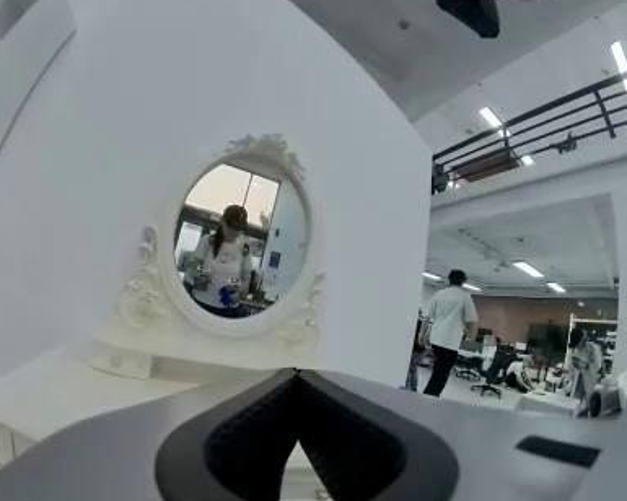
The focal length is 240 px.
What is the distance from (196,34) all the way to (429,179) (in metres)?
1.34

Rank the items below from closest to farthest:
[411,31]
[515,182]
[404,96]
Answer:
1. [515,182]
2. [411,31]
3. [404,96]

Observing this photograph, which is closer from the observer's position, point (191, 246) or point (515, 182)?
point (191, 246)

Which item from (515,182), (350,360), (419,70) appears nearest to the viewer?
(350,360)

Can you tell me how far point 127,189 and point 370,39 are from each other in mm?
4974

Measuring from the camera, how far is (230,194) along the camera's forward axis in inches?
31.27

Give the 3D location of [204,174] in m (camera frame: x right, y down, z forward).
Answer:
(-0.355, -0.250, 0.744)

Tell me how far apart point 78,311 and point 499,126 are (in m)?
4.66

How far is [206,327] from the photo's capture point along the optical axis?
69.0 cm

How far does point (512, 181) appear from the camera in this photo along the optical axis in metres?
2.45

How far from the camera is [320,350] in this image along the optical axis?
2.816 ft

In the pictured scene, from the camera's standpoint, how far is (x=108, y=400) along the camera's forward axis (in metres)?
0.37

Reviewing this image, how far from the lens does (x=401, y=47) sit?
11.852 feet

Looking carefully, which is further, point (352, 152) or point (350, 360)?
point (352, 152)

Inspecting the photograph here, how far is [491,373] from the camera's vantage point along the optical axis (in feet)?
14.71

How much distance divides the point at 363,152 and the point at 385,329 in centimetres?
79.3

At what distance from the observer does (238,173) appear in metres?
0.81

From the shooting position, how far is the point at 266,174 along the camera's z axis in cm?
85.2

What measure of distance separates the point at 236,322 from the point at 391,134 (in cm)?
114.1

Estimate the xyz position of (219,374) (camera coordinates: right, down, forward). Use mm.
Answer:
(-258, 347, 611)

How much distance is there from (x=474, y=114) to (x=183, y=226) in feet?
18.77

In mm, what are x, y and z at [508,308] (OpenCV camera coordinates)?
(5250, 1535, 5634)

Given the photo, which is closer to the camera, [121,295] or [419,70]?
[121,295]
